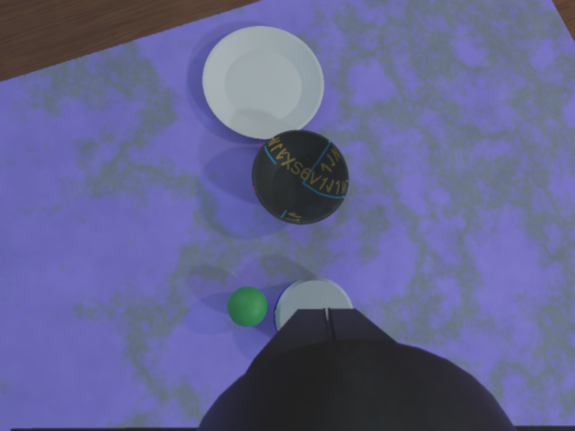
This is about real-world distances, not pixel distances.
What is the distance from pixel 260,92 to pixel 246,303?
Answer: 25.5 centimetres
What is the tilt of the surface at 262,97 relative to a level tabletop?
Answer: 0°
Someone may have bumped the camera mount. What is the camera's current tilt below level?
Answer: 77°
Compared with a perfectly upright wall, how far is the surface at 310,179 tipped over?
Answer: 90°
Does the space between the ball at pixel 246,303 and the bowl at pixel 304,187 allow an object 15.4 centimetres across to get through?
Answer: no
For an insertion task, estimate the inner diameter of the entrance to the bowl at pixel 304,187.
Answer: 10.3 centimetres
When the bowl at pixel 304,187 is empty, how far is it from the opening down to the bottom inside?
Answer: 3.9 centimetres
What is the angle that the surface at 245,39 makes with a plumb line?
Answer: 65°
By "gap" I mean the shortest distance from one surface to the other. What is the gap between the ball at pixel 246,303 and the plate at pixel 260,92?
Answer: 17.1 centimetres
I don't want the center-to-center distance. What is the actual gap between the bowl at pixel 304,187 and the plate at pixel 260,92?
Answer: 1.4 centimetres
